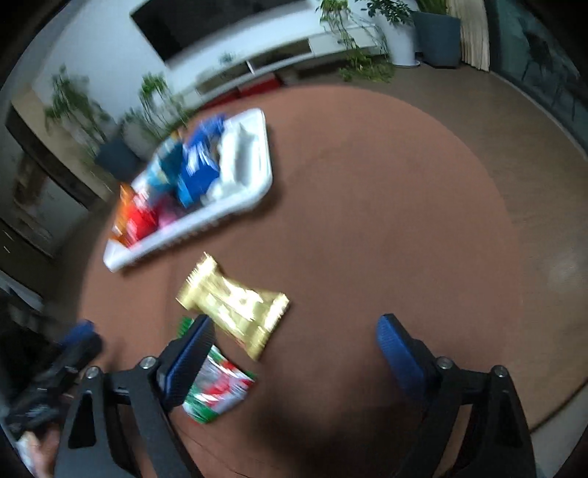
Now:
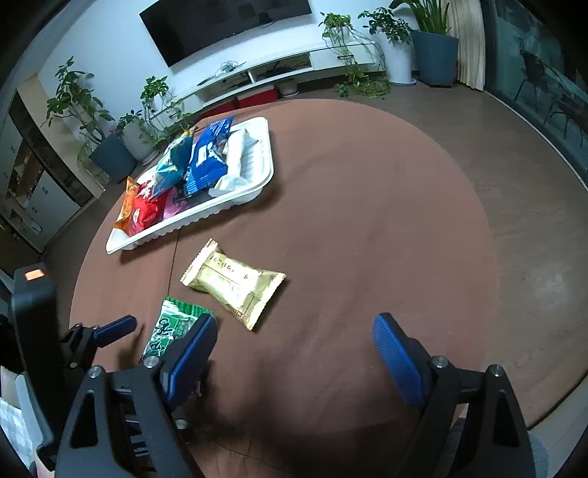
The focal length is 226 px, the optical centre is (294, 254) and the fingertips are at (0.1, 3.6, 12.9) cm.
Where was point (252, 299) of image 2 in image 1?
[253, 325]
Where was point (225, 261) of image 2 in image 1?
[221, 282]
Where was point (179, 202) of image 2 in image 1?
[175, 210]
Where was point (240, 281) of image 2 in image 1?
[238, 307]
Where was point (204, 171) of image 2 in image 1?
[196, 178]
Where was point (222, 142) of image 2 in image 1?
[216, 144]
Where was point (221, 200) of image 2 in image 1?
[217, 210]
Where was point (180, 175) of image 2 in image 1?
[172, 183]
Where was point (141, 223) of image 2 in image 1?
[137, 234]
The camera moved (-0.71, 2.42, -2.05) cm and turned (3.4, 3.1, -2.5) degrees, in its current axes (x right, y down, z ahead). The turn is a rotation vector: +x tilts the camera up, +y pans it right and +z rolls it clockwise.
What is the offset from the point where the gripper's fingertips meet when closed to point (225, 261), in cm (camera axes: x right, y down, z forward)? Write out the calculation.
Same point in image 1: (221, 282)
Lens distortion: small
Without the rotation = (221, 282) rotated by (-3.4, -3.1, 2.5) degrees = (205, 293)
Parallax in y = 293 − 261 = 32 px
Pixels from centre = 293 − 254 = 39 px
Depth = (focal length × move down − pixels from centre × move ahead) / parallax = (226 × 2.42 − 39 × (-2.05)) / 32 = (546.92 − (-79.95)) / 32 = 626.87 / 32 = 19.6 cm
Right of the camera ≈ -6.2 cm
Down from the camera ≈ 0.6 cm
From the fingertips = (right, down, depth) − fingertips = (-6.2, 0.6, 19.6) − (0.1, 3.6, 12.9) = (-6.3, -3.0, 6.7) cm
Is that point where the fingertips would close? no
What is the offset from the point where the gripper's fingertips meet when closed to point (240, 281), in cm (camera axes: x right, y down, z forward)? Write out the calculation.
Same point in image 1: (238, 307)
Lens distortion: small
Without the rotation = (238, 307) rotated by (-3.4, -3.1, 2.5) degrees = (221, 319)
Parallax in y = 319 − 281 = 38 px
Pixels from centre = 319 − 254 = 65 px
Depth = (focal length × move down − pixels from centre × move ahead) / parallax = (226 × 2.42 − 65 × (-2.05)) / 38 = (546.92 − (-133.25)) / 38 = 680.17 / 38 = 17.9 cm
Right of the camera = (x − centre x) × depth / focal length = (240 − 294) × 17.9 / 226 = -4.3 cm
Down from the camera = (y − centre y) × depth / focal length = (281 − 254) × 17.9 / 226 = 2.1 cm
From the fingertips = (right, down, depth) − fingertips = (-4.3, 2.1, 17.9) − (0.1, 3.6, 12.9) = (-4.4, -1.5, 5.0) cm
Is that point where the fingertips would close? no
